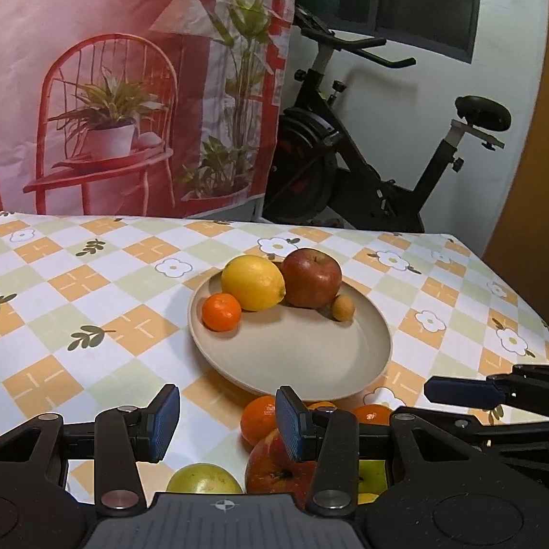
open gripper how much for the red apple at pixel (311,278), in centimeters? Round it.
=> Best guess: 6 centimeters.
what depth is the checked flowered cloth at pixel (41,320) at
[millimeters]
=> Around 333 millimeters.
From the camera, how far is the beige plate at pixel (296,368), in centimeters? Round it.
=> Around 31 centimeters.
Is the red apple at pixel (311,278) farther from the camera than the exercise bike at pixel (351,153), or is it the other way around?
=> The exercise bike is further away.
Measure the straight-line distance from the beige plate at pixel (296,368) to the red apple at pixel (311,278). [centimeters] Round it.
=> Roughly 9 centimeters.
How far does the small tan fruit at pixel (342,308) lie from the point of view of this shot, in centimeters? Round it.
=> Looks like 36 centimeters.
